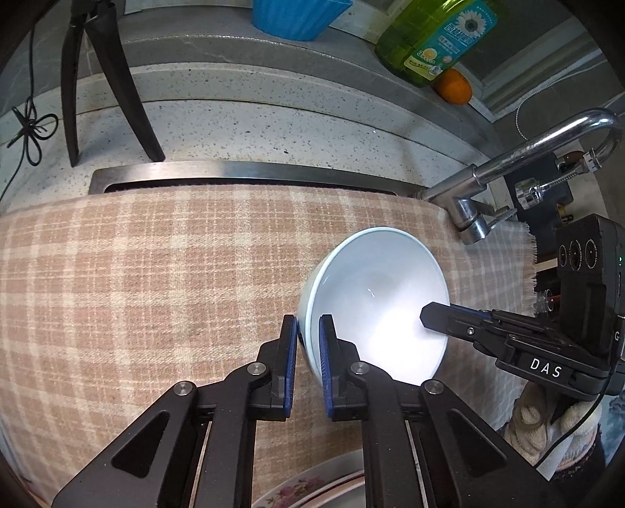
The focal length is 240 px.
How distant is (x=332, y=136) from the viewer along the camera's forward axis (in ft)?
0.906

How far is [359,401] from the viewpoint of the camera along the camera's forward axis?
0.216 ft

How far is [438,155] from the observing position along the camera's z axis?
379 mm

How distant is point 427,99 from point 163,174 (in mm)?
361

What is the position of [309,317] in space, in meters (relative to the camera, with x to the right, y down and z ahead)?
(0.001, 0.027, 0.110)

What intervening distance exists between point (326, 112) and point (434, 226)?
204 mm

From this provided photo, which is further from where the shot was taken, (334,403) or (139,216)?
(139,216)

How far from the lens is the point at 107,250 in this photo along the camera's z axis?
0.421 feet

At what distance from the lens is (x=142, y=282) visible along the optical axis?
13.6cm

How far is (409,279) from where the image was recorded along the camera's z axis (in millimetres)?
158

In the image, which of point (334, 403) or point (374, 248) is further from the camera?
point (374, 248)

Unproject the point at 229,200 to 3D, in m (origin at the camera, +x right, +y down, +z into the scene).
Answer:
(-0.061, -0.046, 0.176)

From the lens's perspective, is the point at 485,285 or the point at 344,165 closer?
the point at 344,165

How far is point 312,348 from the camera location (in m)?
0.108

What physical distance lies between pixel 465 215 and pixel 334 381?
0.276 metres

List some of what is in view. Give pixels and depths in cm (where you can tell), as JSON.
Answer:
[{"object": "checked cloth", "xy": [157, 274], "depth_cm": 14.1}, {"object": "floral plate", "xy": [308, 487]}, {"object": "pale blue bowl", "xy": [374, 297], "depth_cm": 16.5}]

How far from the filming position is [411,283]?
158 millimetres

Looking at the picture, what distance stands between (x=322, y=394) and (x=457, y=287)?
21.1 centimetres
